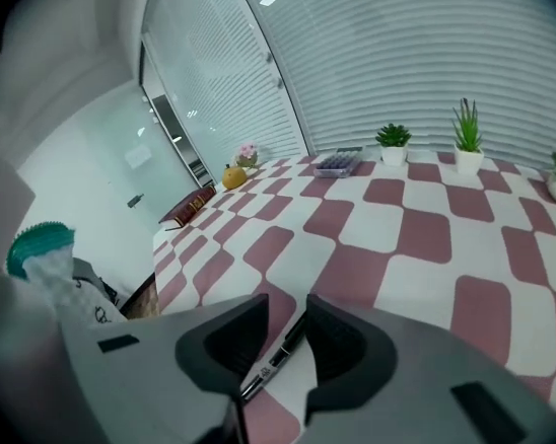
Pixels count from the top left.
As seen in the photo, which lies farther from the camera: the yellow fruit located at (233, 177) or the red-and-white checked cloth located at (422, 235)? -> yellow fruit
